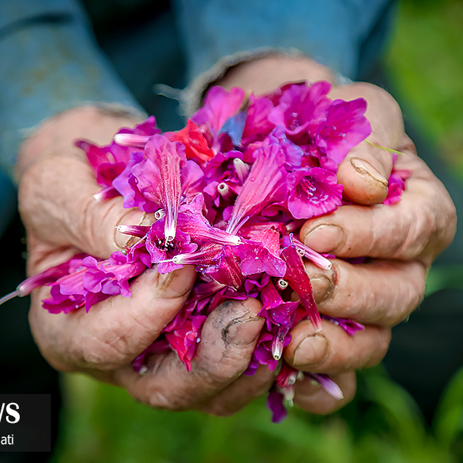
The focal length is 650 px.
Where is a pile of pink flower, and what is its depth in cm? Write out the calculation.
Position in the image: (225, 215)
Edge pixels: (55, 313), (362, 100)
Size in pixels = sqrt((362 - 55)**2 + (313 - 100)**2) = 374 px
Actual size ~ 12.5 cm
Distance from the camera = focal length * actual size / size in pixels = 650 * 12.5 / 374 = 21.7 cm
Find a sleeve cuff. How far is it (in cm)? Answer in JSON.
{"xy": [33, 86], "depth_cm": 31.5}
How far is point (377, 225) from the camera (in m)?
0.226
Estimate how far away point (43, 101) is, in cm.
31.3
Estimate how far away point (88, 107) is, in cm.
30.6
